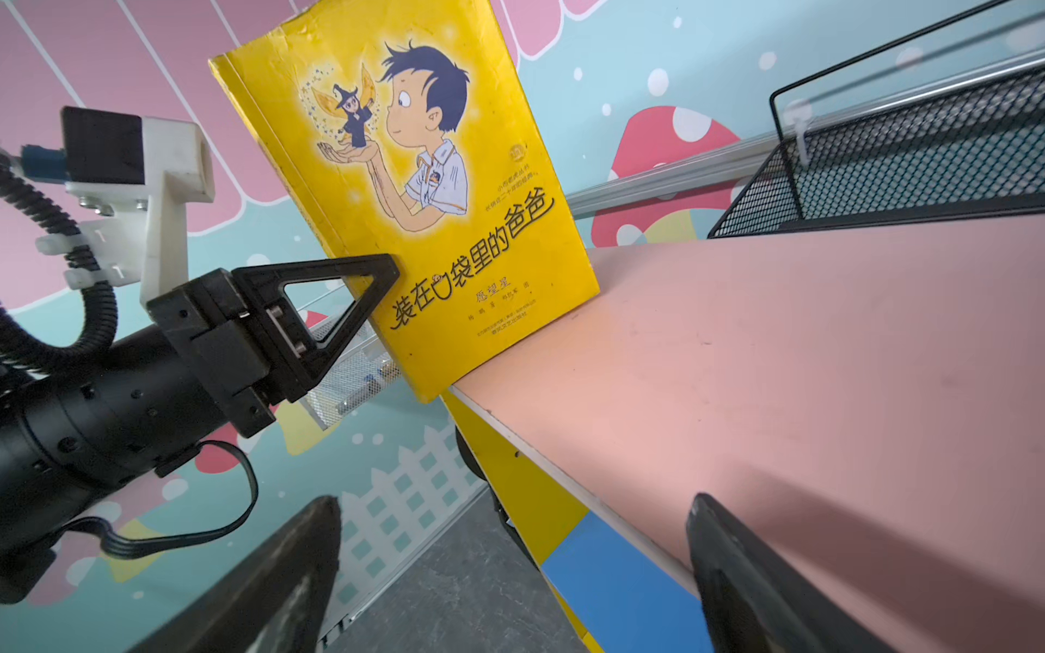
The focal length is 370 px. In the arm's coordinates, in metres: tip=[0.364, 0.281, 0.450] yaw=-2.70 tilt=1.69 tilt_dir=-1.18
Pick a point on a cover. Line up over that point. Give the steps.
Cover: pixel (429, 187)
Going straight down, the gripper lands at: (563, 618)
Offset right in the image ≈ -0.020 m
Offset up in the image ≈ 0.166 m
Image right, in the arm's axes = (cos(yaw), sin(yaw)) = (cos(-2.70), sin(-2.70)) = (-0.904, -0.427)
Image up, in the arm's axes = (-sin(yaw), cos(yaw)) = (0.427, -0.904)
Move = offset right × image right + offset up × image up = -0.020 × (-0.904, -0.427) + 0.166 × (0.427, -0.904) = (0.089, -0.142) m
Goal = tip + move = (0.364, 0.281) + (0.089, -0.142) = (0.453, 0.139) m
Length of the move = √(0.089² + (-0.142)²) = 0.168 m
Lined up already (within 0.02 m)? 0.168 ≥ 0.02, so no
